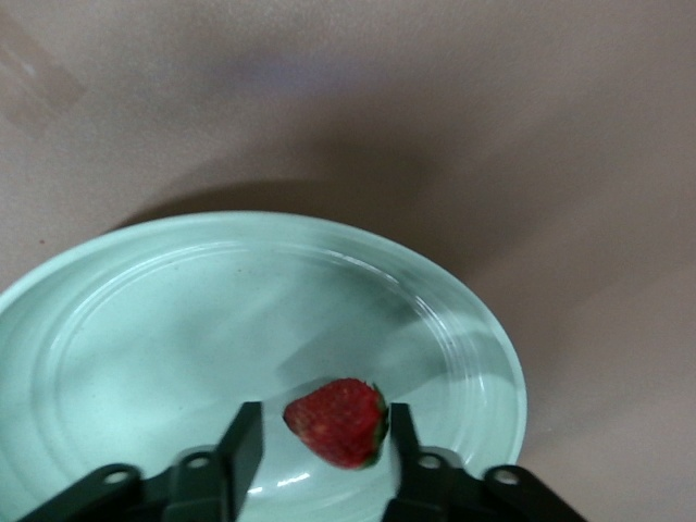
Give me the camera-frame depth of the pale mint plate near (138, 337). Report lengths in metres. 0.149 m
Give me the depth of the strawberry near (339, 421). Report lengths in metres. 0.146 m
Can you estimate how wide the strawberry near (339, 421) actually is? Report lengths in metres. 0.031 m
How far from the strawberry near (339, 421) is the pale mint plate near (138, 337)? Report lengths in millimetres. 77 mm
